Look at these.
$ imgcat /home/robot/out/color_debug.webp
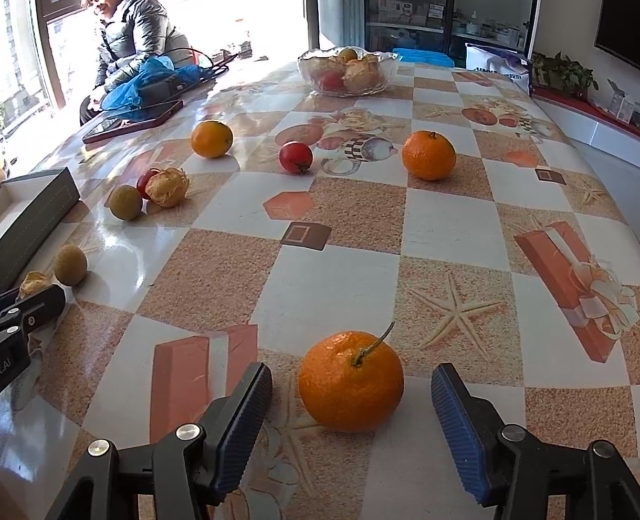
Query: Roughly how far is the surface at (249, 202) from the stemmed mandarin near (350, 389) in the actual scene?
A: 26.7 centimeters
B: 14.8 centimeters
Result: B
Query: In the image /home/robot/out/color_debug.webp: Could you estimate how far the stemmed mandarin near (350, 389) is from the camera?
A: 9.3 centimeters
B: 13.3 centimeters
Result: A
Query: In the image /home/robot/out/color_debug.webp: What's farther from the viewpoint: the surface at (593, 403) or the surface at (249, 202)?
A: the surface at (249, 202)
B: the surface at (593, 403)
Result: A
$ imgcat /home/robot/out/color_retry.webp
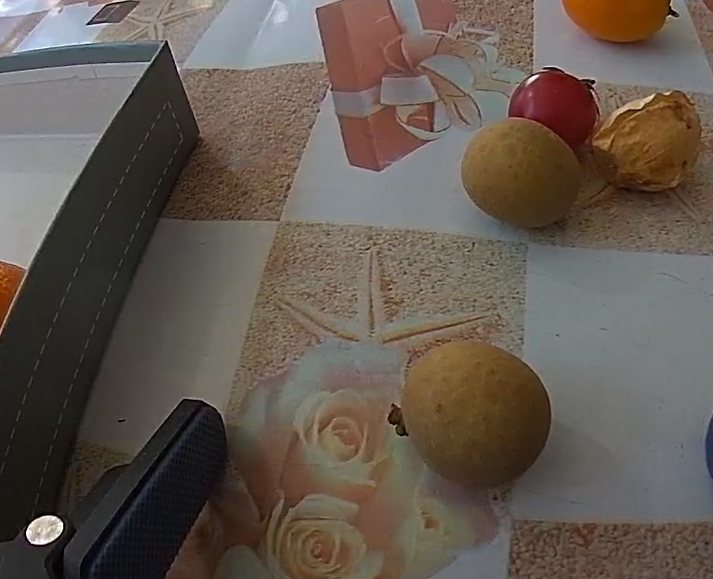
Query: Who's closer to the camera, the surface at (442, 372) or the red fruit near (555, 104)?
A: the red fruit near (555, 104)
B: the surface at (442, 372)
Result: B
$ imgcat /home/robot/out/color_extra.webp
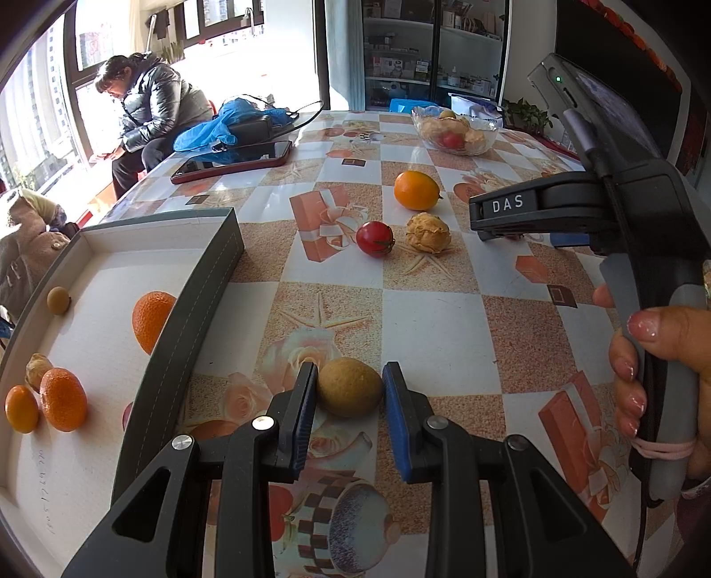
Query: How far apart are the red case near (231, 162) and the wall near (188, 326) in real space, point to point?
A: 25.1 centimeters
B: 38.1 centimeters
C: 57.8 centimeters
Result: A
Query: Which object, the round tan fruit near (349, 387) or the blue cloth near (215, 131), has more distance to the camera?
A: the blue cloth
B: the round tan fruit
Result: A
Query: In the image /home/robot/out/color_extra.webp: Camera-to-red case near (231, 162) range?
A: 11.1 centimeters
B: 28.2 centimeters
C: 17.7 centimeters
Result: B
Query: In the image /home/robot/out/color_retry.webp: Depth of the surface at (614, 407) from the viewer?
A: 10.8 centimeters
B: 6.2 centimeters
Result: A
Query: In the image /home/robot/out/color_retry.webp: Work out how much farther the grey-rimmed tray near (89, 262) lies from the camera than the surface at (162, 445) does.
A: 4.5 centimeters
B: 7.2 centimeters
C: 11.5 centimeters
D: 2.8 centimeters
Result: D
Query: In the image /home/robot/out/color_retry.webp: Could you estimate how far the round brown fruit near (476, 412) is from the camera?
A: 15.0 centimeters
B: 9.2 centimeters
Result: B
